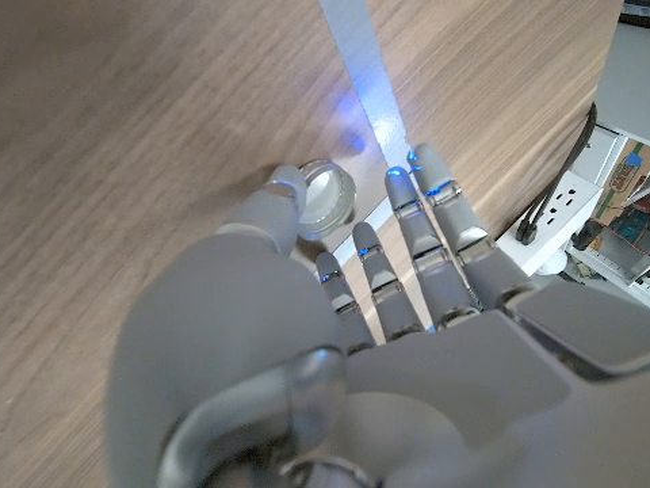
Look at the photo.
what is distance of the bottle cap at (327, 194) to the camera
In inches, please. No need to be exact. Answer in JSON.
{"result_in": 6}
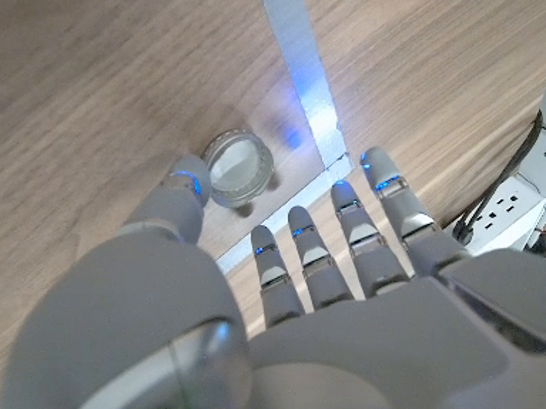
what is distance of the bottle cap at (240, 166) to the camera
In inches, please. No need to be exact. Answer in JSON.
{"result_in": 7}
